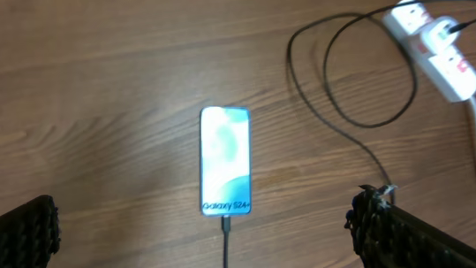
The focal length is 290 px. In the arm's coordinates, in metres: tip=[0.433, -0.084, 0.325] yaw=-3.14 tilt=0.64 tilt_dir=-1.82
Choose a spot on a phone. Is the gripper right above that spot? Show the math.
Phone: pixel (224, 121)
Spot straight below the gripper: (153, 167)
Offset right in the picture ≈ 0.104 m
Offset up in the picture ≈ 0.070 m
Picture right, in the arm's axes = (cos(yaw), sin(yaw)) = (cos(-3.14), sin(-3.14)) = (-1.000, -0.002)
Picture up, in the arm's axes = (-sin(yaw), cos(yaw)) = (0.002, -1.000)
Move = offset right · picture right + offset up · picture up = 0.104 · (-1.000, -0.002) + 0.070 · (0.002, -1.000) = (-0.104, -0.070) m
Target = tip + move = (0.433, -0.084) + (-0.104, -0.070) = (0.329, -0.154) m
Distance to move = √((-0.104)² + (-0.070)²) = 0.125 m
Lined up (within 0.02 m)? 0.125 ≥ 0.02, so no
